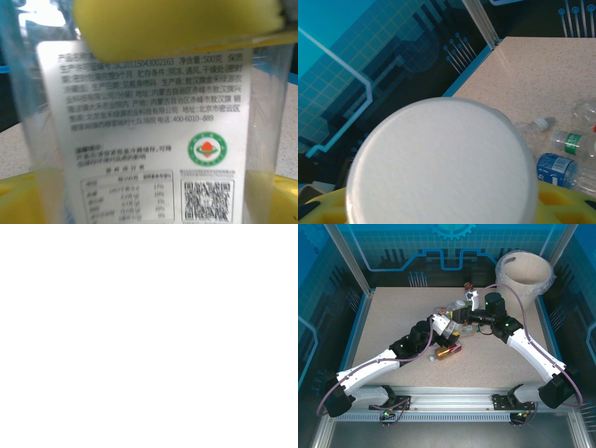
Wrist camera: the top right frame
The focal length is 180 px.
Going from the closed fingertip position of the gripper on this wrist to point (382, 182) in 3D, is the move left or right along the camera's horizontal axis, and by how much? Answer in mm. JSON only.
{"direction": "left", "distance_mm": 21}

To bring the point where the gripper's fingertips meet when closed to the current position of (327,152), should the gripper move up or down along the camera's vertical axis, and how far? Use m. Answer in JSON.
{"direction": "down", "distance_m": 0.103}

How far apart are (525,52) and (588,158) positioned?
43.2cm

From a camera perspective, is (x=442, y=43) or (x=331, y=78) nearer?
(x=331, y=78)

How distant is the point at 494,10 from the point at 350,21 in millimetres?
508

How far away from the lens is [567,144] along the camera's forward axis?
0.335m

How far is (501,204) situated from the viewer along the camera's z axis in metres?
0.049

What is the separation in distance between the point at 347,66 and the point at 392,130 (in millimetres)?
634

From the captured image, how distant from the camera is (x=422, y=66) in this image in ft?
2.342

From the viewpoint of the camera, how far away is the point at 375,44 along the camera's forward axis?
0.612 m

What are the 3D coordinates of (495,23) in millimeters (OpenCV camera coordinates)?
(194, -369, 738)

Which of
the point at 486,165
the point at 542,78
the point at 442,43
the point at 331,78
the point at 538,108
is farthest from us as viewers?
the point at 442,43

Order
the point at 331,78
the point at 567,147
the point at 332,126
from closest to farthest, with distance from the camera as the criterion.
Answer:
the point at 567,147 < the point at 331,78 < the point at 332,126

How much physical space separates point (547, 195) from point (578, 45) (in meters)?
0.597

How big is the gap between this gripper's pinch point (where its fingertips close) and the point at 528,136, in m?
0.395

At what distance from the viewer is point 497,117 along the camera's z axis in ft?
0.210

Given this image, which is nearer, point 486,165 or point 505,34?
point 486,165

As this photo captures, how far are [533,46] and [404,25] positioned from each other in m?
0.453

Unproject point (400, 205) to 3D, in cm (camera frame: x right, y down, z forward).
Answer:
(-1.3, 2.5, 5.0)

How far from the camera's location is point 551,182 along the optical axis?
0.308 meters

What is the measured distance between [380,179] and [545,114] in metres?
0.470

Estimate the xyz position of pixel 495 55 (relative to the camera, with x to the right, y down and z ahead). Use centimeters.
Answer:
(19.0, -22.9, 71.8)

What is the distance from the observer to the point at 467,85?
0.718m

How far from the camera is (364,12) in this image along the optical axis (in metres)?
0.567

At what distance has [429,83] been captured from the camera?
75.3cm

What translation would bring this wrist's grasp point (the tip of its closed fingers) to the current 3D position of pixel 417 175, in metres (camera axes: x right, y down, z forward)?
(-0.010, -0.016, -0.039)
